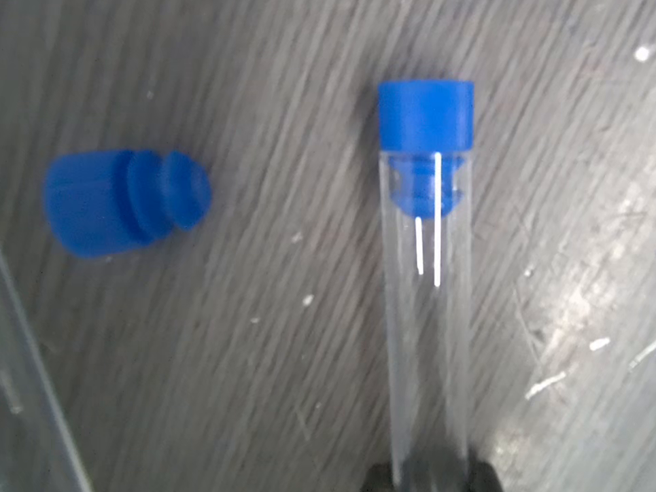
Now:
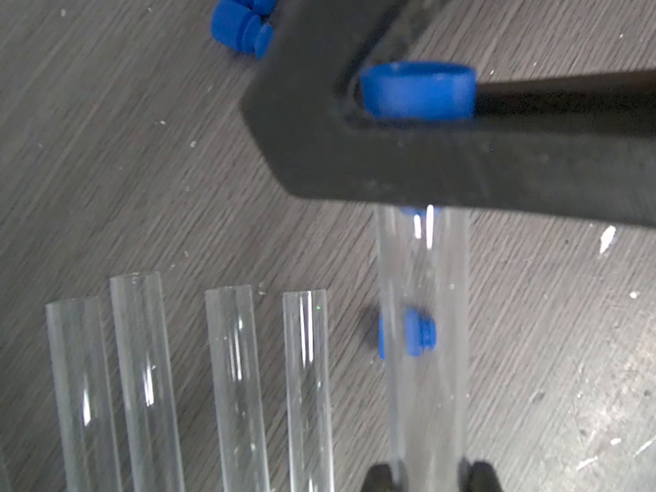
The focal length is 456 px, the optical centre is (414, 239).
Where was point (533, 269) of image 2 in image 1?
[418, 23]
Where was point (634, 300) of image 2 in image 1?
[644, 66]
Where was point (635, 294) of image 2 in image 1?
[646, 51]
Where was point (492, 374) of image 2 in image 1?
[354, 254]
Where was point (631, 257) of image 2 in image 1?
out of view
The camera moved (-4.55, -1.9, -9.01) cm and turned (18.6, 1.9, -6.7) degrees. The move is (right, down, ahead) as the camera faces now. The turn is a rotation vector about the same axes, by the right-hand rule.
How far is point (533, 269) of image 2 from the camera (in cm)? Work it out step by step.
In image 1: (418, 23)
Lens distortion: small, but non-square pixels can throw off triangulation
Depth by eye ≈ 17.7 cm
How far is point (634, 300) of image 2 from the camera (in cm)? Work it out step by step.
In image 1: (644, 66)
Lens distortion: small, but non-square pixels can throw off triangulation
Depth by eye ≈ 17.8 cm
